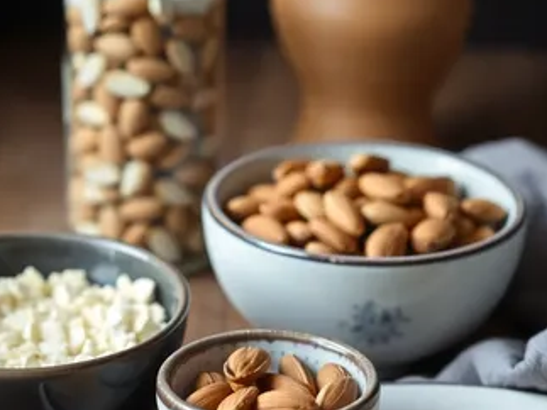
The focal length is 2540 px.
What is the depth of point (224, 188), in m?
0.93
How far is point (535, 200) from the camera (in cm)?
97.8
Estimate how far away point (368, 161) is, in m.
0.93
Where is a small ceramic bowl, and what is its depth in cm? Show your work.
Pixel: (366, 285)
Edges: (210, 251), (512, 275)
Apparent size = √((512 - 210)² + (275 - 251)²) = 303 px
True size ≈ 10.5 cm
Depth = focal length × true size / apparent size = 2540 × 10.5 / 303 = 88.0 cm
